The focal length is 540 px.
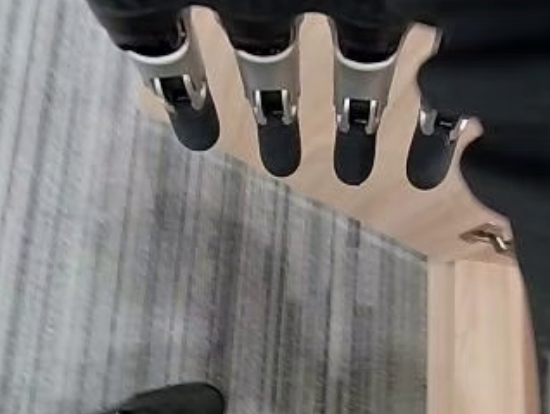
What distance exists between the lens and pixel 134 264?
57.8 centimetres

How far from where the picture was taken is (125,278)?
22.50 inches

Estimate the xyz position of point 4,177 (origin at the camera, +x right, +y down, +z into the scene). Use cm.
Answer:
(-26.5, -2.5, 57.0)

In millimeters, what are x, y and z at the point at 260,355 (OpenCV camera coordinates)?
(-17, 165, 586)

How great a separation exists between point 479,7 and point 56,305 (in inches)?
21.93

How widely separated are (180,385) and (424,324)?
307mm

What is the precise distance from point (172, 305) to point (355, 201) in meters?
0.225

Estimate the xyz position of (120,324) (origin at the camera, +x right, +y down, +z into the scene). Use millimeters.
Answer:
(-159, 121, 556)

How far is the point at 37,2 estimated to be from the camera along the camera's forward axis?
634mm

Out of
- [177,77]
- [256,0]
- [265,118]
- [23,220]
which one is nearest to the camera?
[256,0]

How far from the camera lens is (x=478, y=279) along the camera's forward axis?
0.617 meters

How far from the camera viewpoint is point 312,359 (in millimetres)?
602

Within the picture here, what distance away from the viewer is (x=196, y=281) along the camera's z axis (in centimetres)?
59.1

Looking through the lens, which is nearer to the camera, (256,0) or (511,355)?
(256,0)

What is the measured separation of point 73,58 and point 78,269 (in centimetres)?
22.6

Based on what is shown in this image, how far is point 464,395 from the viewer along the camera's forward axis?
1.866ft

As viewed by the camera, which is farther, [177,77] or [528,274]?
[177,77]

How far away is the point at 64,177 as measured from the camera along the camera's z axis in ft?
1.924

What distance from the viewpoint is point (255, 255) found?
2.030 ft

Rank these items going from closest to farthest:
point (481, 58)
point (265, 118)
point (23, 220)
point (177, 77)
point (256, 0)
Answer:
point (481, 58) < point (256, 0) < point (177, 77) < point (265, 118) < point (23, 220)

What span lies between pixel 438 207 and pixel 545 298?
484 millimetres

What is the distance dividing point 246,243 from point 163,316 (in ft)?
0.405

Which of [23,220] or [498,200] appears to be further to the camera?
[23,220]
